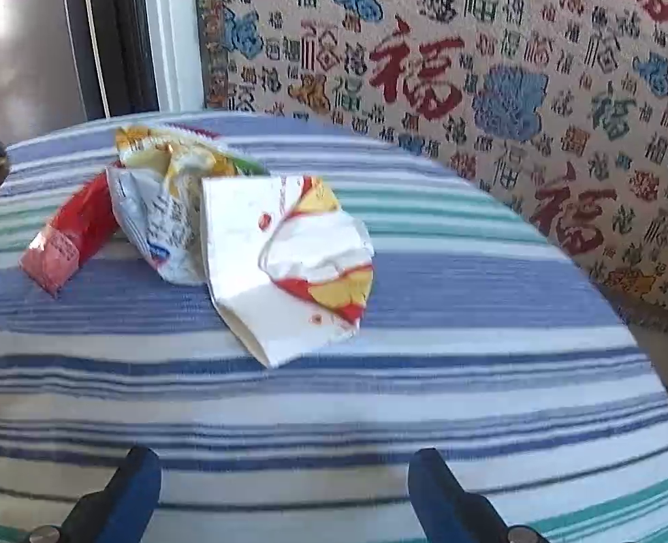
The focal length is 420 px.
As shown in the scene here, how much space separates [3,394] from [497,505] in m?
0.19

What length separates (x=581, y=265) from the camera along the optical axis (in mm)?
535

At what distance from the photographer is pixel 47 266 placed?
0.16 meters

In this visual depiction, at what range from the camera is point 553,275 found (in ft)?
0.71

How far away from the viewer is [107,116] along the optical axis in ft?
1.85

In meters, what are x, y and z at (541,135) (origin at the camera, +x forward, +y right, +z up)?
(0.458, 0.259, 0.175)

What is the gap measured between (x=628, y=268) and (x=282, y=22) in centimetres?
57.3

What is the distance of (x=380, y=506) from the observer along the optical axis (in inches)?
4.47

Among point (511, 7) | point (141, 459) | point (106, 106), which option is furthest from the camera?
point (106, 106)

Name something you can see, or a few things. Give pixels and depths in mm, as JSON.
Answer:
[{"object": "white packet", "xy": [291, 270], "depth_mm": 179}]

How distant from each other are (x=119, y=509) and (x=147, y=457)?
0.072ft

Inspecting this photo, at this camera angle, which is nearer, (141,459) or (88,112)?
(141,459)

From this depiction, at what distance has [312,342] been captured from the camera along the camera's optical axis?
153 mm

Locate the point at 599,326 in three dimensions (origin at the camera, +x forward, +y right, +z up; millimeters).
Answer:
(189, 142, -23)

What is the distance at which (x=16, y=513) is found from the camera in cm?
9.0

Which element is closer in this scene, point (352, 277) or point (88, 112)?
point (352, 277)

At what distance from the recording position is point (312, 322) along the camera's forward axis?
0.16 meters

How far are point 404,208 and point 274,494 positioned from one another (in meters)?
0.18
